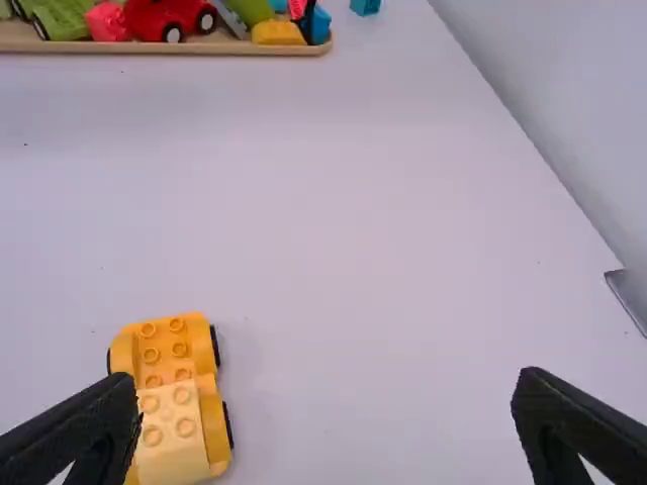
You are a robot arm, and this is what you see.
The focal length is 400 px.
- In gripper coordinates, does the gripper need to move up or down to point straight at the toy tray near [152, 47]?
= up
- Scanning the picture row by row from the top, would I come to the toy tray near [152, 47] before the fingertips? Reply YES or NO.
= YES
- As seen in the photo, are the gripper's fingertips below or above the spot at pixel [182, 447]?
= above
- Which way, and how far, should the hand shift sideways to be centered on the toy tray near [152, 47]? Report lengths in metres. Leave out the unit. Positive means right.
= -0.184
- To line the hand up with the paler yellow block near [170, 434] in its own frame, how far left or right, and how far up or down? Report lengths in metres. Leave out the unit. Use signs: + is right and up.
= (-0.078, -0.097)
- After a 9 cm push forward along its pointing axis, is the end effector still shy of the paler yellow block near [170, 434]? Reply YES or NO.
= NO
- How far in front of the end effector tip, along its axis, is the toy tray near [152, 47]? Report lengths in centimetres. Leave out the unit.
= 39.1
